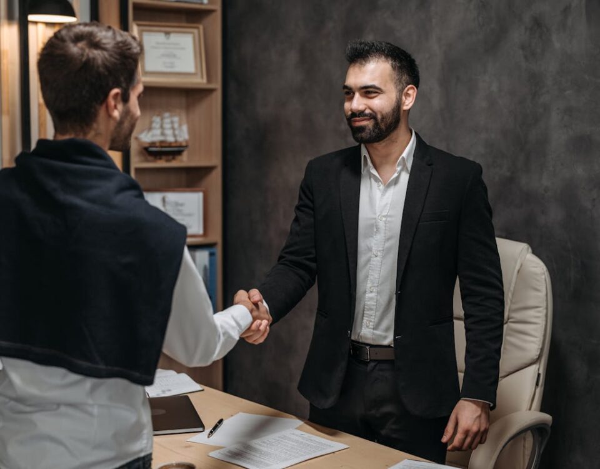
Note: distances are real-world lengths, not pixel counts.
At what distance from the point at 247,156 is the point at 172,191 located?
1.51 ft

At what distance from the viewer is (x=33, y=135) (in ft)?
12.0

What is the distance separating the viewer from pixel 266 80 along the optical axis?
395cm

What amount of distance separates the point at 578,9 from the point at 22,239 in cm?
204

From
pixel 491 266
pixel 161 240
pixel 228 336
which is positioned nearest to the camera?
pixel 161 240

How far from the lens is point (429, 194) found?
2219 mm

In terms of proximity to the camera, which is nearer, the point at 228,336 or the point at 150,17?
the point at 228,336

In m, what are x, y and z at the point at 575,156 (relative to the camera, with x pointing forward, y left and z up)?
(2.55, -0.95, 0.27)

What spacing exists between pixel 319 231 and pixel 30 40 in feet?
6.64

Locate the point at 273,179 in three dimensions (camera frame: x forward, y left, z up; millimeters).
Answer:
(3947, 141, 294)

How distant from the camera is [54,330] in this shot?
1.28 meters

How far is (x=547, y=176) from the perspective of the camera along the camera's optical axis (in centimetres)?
265

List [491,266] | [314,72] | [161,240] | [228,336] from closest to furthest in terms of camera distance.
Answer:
[161,240] → [228,336] → [491,266] → [314,72]

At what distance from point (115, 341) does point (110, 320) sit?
4 centimetres

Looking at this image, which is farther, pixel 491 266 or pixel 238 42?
pixel 238 42

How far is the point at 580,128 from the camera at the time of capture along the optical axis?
253 cm

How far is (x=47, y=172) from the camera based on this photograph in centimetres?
128

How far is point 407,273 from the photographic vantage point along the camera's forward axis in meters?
2.21

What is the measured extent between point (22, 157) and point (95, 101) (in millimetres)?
167

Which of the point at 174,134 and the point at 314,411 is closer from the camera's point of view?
the point at 314,411

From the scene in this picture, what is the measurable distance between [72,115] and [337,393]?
1232 millimetres

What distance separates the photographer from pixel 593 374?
255cm

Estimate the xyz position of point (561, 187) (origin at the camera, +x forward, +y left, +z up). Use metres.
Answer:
(2.60, -0.92, 0.16)
